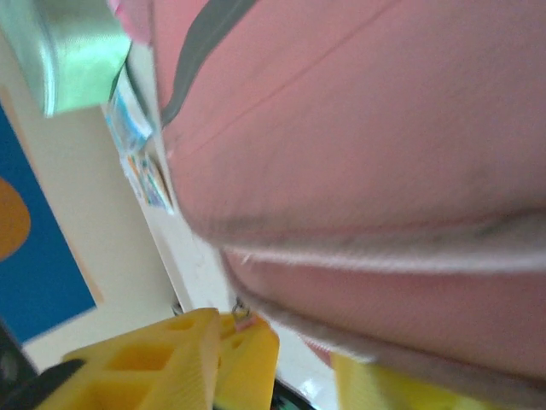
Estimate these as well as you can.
I want to know how far the point at (48, 350) is from the point at (215, 299). The 3D distance between the point at (48, 350) and the point at (215, 299) comes to 34.1 cm.
Distance from the point at (194, 383) to the point at (130, 334)? The 3D distance between the point at (130, 334) and the point at (194, 383) comes to 1.8 cm.
Say how far the point at (320, 365) is from the point at (205, 366). Measured point to point, the point at (320, 365) and the point at (205, 366) are 27.9 cm apart.
How far back from the lens is the point at (34, 230)? The depth of the point at (34, 230) is 56.1 cm.
When you look at this photo, can you tell me which of the two, the point at (320, 365) or the point at (194, 383), is positioned farther away from the camera that took it? Comparing how far the point at (320, 365) and the point at (194, 383) are from the camera, the farther is the point at (320, 365).
Is the point at (130, 334) at a shallower depth than the point at (215, 299)? yes
Which one is farther, camera-wise: the point at (48, 350) or the point at (205, 366)? Between the point at (48, 350) and the point at (205, 366), the greater distance from the camera belongs to the point at (48, 350).
